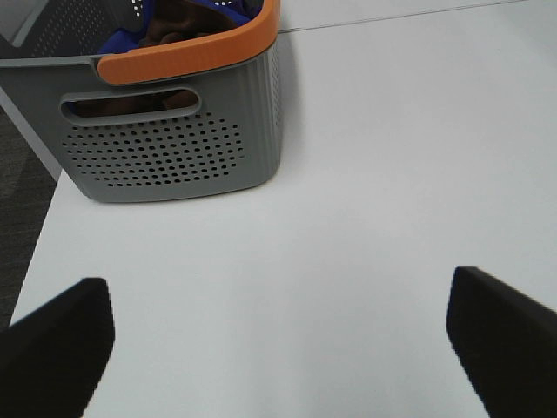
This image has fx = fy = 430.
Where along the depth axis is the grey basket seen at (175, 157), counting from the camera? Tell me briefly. Maybe 0.423 meters.
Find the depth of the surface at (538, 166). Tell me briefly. Close to 0.467 meters.
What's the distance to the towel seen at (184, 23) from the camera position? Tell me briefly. Its depth is about 0.538 meters.
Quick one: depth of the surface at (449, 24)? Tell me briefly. That's 0.671 meters.
